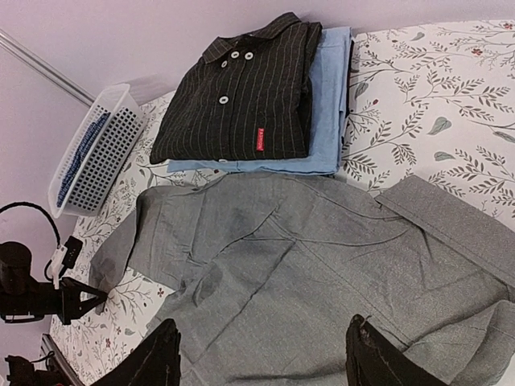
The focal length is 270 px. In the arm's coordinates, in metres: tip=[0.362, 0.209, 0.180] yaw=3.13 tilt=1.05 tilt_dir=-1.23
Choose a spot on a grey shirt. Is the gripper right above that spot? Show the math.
Grey shirt: pixel (322, 257)
Where the gripper would land: (358, 325)
Gap right in the picture ≈ -0.030 m
Gap up in the picture ≈ 0.072 m
Picture right, in the arm's axes = (cos(yaw), sin(yaw)) = (cos(3.13), sin(3.13)) = (-1.000, 0.012)
Picture up, in the arm's axes = (-sin(yaw), cos(yaw)) = (-0.012, -1.000)
Move = gap right × picture right + gap up × picture up = -0.030 × (-1.000, 0.012) + 0.072 × (-0.012, -1.000) = (0.029, -0.072) m
New position = tip + move = (0.362, 0.209) + (0.029, -0.072) = (0.391, 0.137) m
Distance to move = √(0.029² + (-0.072)²) = 0.078 m
Lined up (within 0.02 m)? 0.078 ≥ 0.02, so no
